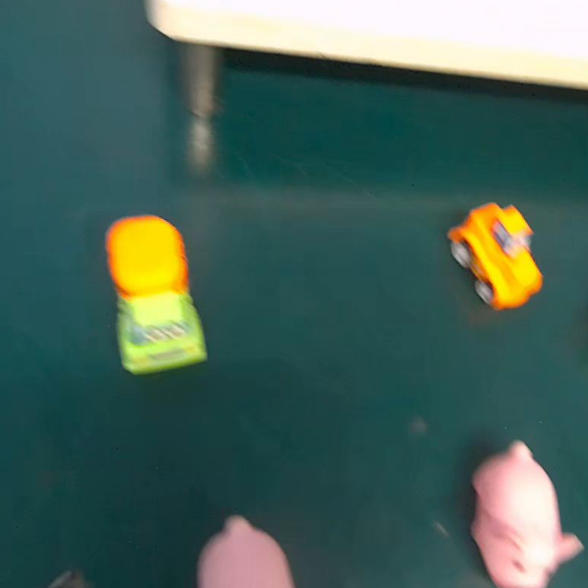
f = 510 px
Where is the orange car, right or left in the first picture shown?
Right
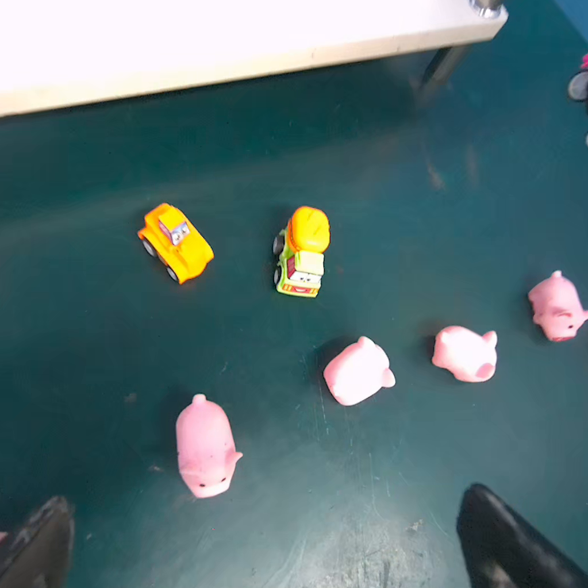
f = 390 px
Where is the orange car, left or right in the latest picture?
Left
